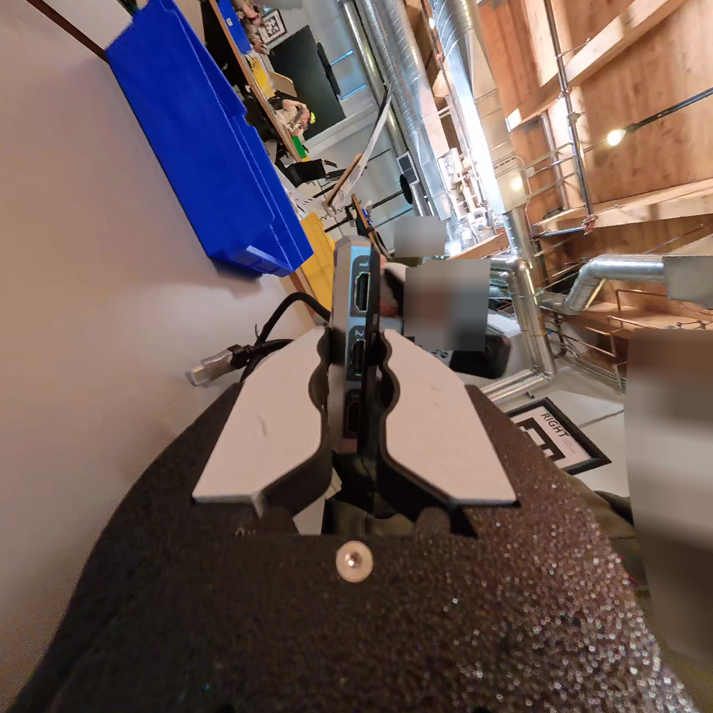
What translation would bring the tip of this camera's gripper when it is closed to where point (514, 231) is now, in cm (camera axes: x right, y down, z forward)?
(189.0, -147.9, 343.5)

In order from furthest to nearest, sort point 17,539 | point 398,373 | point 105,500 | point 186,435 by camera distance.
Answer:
point 105,500, point 17,539, point 398,373, point 186,435

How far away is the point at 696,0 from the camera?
1878 millimetres

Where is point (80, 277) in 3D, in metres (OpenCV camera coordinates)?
(-0.184, -0.053, 0.199)

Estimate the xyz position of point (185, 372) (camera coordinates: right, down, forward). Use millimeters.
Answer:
(-145, 13, 253)

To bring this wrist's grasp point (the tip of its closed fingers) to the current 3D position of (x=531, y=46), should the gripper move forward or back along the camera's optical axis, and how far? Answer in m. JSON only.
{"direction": "forward", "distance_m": 3.033}

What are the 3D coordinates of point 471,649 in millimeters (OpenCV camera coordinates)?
(15, 40, 40)

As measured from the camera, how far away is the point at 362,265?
4.62 inches

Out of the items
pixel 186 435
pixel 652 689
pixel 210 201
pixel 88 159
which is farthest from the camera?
pixel 210 201

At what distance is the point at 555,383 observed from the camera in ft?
12.799

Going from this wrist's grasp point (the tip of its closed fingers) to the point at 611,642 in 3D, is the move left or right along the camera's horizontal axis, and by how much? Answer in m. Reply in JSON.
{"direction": "right", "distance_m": 0.037}

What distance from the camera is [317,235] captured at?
81.3 cm

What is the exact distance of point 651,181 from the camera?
2.637 metres

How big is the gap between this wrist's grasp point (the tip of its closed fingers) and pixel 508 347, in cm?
20.1

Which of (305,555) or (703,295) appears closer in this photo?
(305,555)

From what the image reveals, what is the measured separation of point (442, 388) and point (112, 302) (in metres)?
0.242

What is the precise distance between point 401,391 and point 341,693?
6.4 centimetres

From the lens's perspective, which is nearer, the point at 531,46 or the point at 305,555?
the point at 305,555

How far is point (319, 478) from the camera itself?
7.2 centimetres

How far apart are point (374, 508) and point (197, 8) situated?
370.3cm

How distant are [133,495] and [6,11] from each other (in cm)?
42.5

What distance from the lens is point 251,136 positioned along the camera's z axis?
536 mm

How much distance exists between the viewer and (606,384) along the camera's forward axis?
3.507 m

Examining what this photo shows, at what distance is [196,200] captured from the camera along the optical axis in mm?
369

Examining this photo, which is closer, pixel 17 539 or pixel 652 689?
pixel 652 689

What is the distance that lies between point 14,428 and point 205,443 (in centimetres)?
13.3

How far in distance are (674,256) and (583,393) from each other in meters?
2.134
